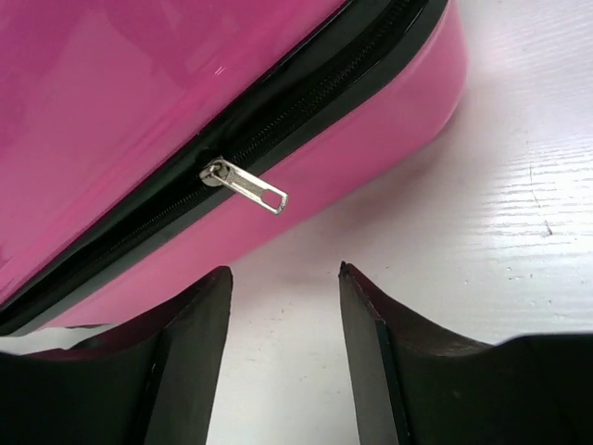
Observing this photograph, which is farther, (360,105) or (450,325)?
(450,325)

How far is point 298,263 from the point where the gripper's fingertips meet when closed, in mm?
118

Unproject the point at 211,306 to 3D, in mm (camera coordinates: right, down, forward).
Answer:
(-27, 25, 114)

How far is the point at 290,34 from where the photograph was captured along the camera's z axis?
12.2 cm

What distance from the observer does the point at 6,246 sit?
179 millimetres

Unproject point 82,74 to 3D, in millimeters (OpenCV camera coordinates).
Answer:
(-69, -48, 116)

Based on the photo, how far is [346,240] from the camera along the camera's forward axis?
0.817 feet

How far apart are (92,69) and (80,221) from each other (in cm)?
8.8

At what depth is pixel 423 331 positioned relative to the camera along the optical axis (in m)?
0.081

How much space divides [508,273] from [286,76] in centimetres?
15.3

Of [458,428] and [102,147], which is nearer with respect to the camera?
[458,428]

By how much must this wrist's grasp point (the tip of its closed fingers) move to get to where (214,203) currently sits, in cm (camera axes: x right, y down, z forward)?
(-3.5, -3.0, 2.6)

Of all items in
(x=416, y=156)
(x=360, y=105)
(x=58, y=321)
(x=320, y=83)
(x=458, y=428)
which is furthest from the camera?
(x=58, y=321)

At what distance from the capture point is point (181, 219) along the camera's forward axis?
0.180m

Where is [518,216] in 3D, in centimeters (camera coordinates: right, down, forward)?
(11.9, -0.5, 19.6)

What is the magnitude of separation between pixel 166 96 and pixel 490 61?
0.644ft

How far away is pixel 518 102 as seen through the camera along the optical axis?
0.208 m

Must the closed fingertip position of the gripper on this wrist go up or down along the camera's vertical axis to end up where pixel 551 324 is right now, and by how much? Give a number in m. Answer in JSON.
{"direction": "down", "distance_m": 0.030}

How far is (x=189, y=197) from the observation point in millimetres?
169

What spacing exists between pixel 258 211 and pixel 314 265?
6.6 cm

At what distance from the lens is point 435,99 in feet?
0.597

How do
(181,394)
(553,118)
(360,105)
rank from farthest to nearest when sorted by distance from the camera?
(553,118)
(360,105)
(181,394)

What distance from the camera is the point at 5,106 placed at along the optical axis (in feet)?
0.388

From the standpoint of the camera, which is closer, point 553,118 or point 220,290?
point 220,290

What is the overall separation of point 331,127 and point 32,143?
0.385 feet

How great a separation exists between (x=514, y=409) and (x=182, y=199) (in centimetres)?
15.9

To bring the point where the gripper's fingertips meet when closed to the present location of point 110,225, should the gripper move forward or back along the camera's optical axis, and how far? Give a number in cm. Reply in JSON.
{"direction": "forward", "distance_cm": 3.3}
